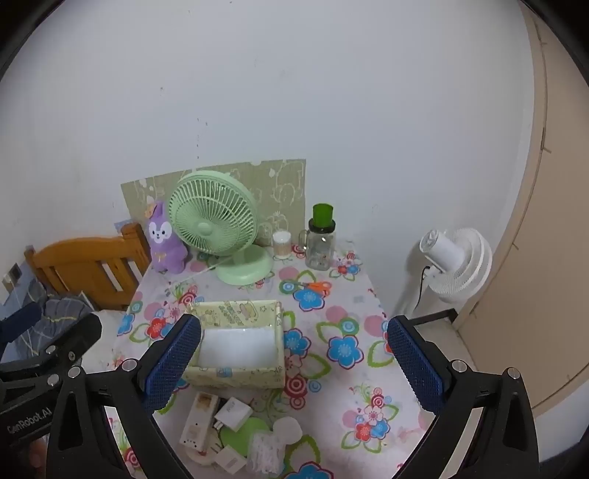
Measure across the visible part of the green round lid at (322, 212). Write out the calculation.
True span: about 6.1 cm
Edge pixels: (322, 228), (323, 203)
Apparent span = sqrt((323 - 322)^2 + (228 - 203)^2) = 25 px
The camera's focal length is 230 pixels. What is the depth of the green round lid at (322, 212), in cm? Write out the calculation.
Depth = focal length * true span / apparent span = 230 * 6.1 / 25 = 56.1 cm
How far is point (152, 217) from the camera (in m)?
0.581
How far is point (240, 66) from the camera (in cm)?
41.3
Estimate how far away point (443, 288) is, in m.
0.666
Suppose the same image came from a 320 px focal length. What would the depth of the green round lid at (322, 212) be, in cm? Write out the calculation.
Depth = focal length * true span / apparent span = 320 * 6.1 / 25 = 78.1 cm
